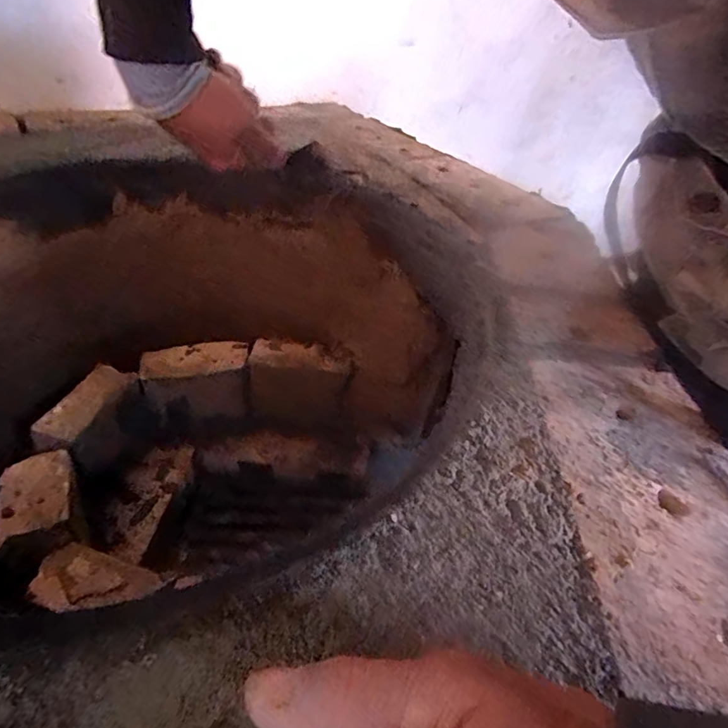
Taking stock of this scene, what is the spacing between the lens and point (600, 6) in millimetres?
156

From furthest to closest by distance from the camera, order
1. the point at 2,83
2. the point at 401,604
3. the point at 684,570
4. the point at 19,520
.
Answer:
the point at 2,83 > the point at 19,520 > the point at 684,570 > the point at 401,604

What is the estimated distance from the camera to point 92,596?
1.240ft

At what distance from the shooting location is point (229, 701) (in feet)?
0.554

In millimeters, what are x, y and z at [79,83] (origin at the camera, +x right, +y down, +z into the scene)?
(-441, -434, 735)

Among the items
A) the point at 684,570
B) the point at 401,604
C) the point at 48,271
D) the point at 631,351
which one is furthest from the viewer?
the point at 48,271

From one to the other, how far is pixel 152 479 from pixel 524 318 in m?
0.491

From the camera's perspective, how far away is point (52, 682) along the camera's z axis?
0.552 ft

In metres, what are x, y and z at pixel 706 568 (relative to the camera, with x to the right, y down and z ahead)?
(0.160, 0.096, 0.234)

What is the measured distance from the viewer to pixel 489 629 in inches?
7.88

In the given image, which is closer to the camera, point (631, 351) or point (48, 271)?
point (631, 351)

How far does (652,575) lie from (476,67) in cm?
122.4

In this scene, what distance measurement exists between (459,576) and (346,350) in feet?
1.508

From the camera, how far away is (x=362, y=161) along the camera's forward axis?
27.26 inches

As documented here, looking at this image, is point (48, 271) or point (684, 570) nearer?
point (684, 570)

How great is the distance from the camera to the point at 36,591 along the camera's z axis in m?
0.382

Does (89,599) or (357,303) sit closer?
(89,599)

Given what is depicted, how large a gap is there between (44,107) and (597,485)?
881 millimetres

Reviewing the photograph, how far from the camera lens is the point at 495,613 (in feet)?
0.676

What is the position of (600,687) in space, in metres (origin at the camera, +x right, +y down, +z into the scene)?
(0.089, 0.122, 0.188)

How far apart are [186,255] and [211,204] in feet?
0.315

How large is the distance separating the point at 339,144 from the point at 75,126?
0.387 metres

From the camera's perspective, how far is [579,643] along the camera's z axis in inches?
7.88
